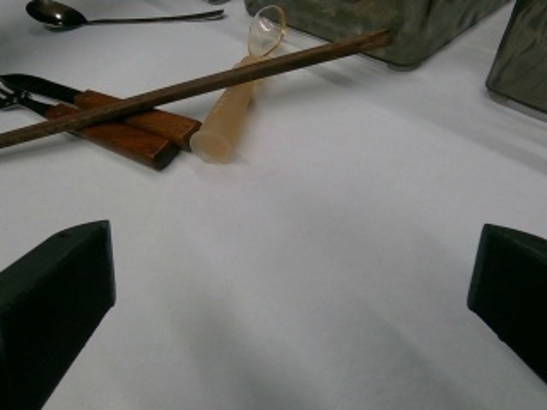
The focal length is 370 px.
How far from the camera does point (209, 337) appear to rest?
127mm

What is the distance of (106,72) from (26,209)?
0.409 ft

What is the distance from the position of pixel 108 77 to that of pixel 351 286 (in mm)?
220

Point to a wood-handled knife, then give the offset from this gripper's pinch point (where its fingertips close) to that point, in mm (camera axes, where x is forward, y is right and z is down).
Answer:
(166, 123), offset (74, -57, -48)

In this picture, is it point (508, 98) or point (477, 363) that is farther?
point (508, 98)

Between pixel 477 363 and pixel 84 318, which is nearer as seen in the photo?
pixel 84 318

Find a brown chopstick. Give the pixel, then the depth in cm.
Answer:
(173,89), 19.4 cm

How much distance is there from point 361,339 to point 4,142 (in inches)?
8.25

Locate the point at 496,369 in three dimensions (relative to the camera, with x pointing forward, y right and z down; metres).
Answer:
(0.111, 0.064, 0.048)

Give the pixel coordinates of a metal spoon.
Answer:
[52,12]

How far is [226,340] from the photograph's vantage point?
12.5cm

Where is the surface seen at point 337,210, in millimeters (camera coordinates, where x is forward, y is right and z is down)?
(154, 26, 2)

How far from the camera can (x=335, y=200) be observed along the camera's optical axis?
0.518 ft

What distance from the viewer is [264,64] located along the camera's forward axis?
19.1 cm

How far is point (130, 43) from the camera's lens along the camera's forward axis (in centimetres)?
28.1

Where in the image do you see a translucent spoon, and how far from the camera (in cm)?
[233, 111], 18.5 cm

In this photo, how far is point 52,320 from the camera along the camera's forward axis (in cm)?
6.5

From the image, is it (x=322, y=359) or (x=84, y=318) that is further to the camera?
(x=322, y=359)

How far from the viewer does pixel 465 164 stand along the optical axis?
161 millimetres

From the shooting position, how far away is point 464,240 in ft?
0.454

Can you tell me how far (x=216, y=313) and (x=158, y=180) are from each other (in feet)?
0.259
